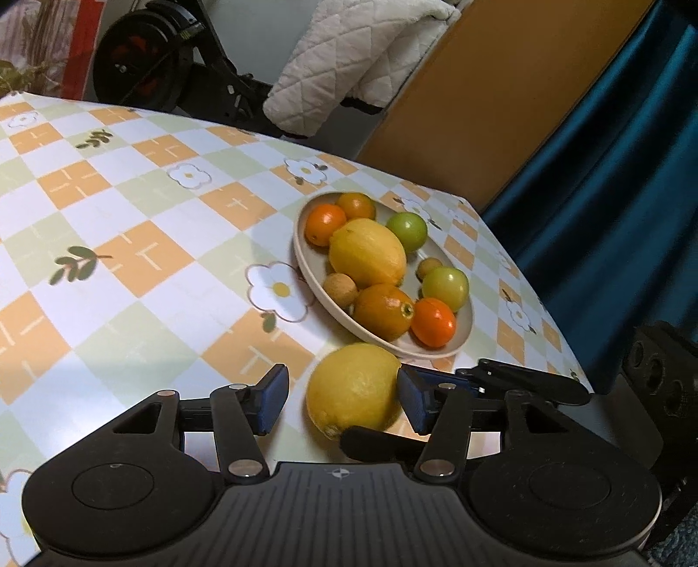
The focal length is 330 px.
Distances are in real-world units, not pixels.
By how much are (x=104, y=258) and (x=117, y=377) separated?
0.09 metres

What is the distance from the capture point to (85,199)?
0.19m

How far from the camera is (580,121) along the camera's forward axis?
0.50 meters

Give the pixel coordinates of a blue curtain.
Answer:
(611, 175)

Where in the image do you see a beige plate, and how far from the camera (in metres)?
(466,325), 0.302 metres

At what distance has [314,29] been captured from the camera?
1.975 feet

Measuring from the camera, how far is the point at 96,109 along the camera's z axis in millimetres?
263

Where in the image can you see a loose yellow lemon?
(354, 388)

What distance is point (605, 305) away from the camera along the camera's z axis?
0.52 m

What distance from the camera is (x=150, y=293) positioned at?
18.5 cm

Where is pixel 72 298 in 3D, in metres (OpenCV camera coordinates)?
(-0.165, 0.002, 0.150)

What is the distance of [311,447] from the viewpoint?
17.9 centimetres

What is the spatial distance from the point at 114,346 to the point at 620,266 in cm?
79.6

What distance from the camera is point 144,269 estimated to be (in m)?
0.19

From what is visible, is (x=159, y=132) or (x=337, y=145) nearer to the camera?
(x=159, y=132)

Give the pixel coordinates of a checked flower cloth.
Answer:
(131, 244)

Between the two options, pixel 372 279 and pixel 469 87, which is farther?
pixel 469 87

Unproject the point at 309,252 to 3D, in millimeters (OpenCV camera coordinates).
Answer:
(-27, -37, 276)

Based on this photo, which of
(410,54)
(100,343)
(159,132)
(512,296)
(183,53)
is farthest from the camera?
(183,53)

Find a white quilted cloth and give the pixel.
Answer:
(349,57)

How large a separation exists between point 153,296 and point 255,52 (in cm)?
125.6

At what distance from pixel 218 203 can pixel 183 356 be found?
0.15m
